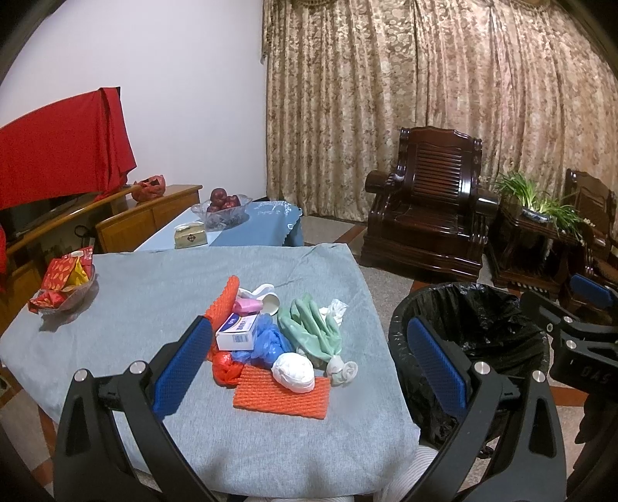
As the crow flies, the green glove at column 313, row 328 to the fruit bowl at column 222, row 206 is 29.2 inches.
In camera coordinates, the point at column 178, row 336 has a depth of 15.7 inches.
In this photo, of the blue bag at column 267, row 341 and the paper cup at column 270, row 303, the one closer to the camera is the blue bag.
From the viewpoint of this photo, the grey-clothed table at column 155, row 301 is 19.3 inches away.
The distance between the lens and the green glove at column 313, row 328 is 14.1 inches.
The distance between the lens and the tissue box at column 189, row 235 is 29.4 inches.
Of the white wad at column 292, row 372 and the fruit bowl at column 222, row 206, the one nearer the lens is the white wad.
